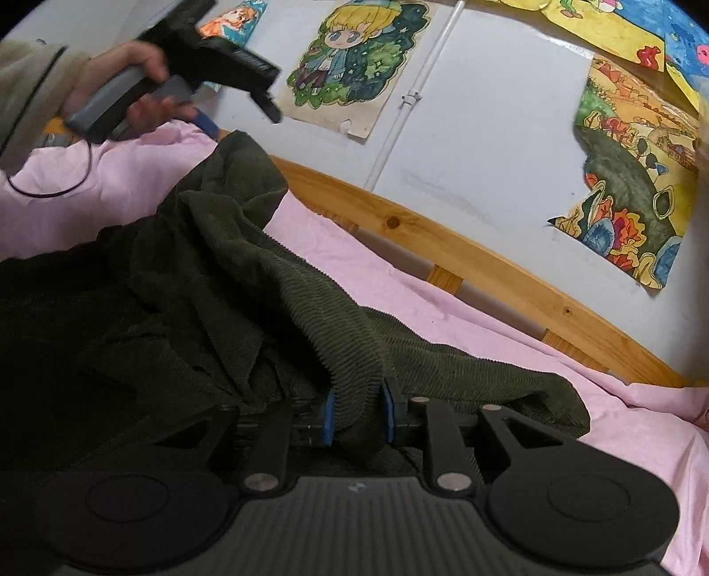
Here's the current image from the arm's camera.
Give me the depth of the point at (364, 28).

About 52.6 centimeters

Give me the depth of the point at (534, 220).

About 46.6 centimeters

Give me the depth of the point at (414, 414).

About 9.6 centimeters

Give me the depth of the point at (529, 348).

About 39.8 centimeters

Give me the depth of the point at (422, 499).

About 5.2 centimeters

